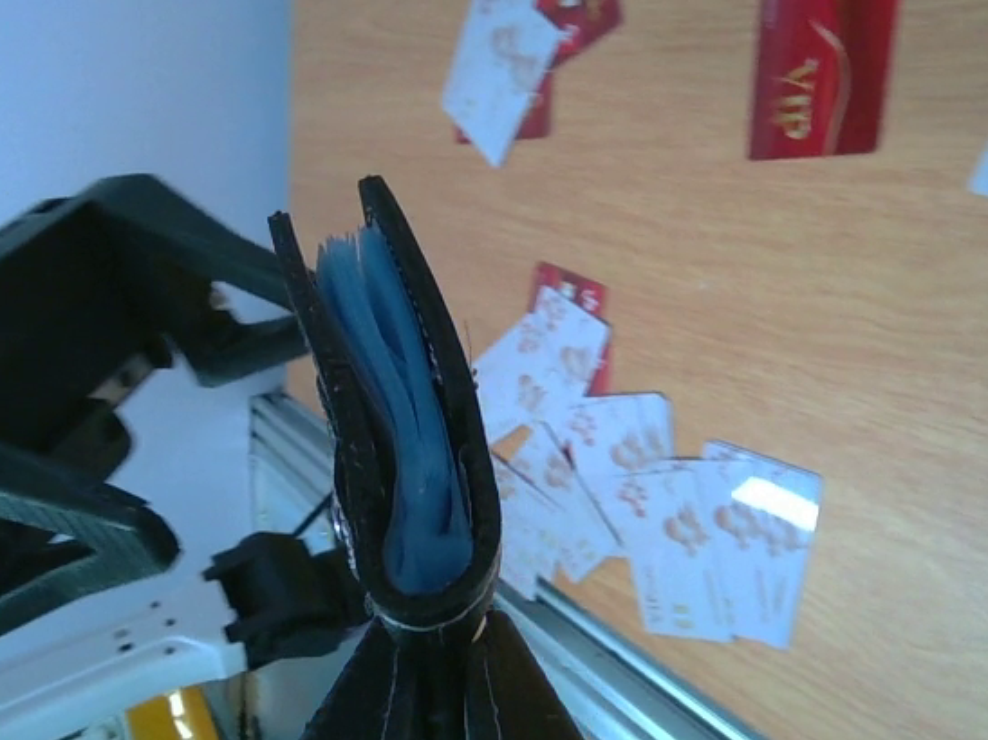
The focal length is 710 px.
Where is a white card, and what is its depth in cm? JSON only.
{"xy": [584, 540], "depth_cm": 41.2}
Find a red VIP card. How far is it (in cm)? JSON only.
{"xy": [826, 13], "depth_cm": 27.0}
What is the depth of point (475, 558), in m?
0.07
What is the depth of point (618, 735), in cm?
41.1
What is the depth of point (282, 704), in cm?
85.0
